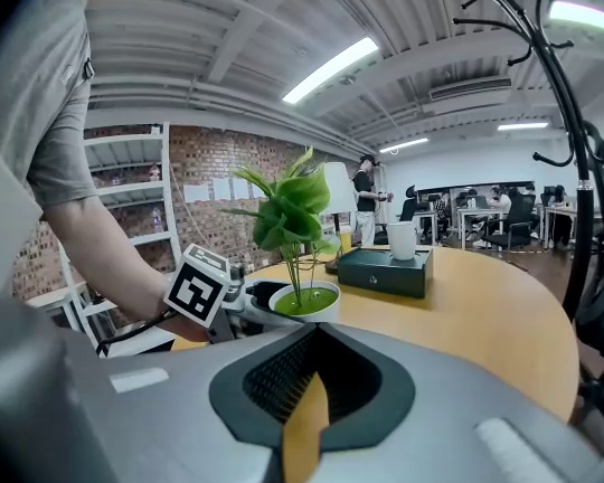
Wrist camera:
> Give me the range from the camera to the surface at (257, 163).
2465 mm.
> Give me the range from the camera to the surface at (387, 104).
2470 mm.
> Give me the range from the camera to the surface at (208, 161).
1974 mm.
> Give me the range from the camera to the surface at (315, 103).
2309 mm.
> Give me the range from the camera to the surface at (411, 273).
327 mm.
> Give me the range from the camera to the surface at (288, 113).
2215 mm.
